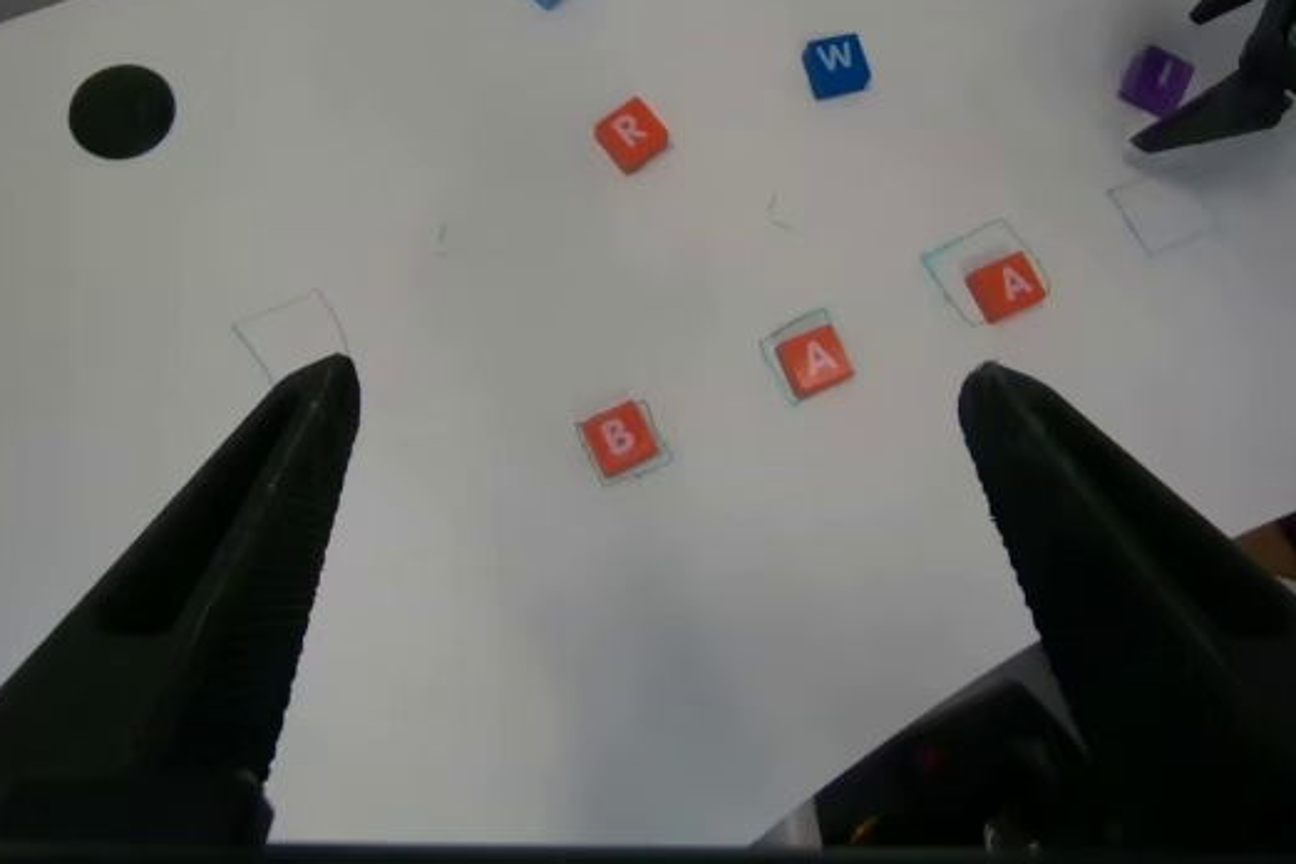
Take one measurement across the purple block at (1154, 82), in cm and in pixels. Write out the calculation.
Physical size ≈ 3.3 cm
Edge pixels: (1142, 108), (1169, 55)
Apparent size = √((1169 - 1142)² + (108 - 55)²) = 59 px
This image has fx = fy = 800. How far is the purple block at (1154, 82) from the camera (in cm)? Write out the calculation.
Depth = focal length · physical size / apparent size = 800 · 3.3 / 59 = 44.7 cm
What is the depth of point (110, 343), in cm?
42.4
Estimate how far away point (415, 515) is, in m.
0.412
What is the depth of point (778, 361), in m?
0.430
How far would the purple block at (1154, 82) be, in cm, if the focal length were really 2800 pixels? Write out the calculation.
Depth = focal length · physical size / apparent size = 2800 · 3.3 / 59 = 156.6 cm
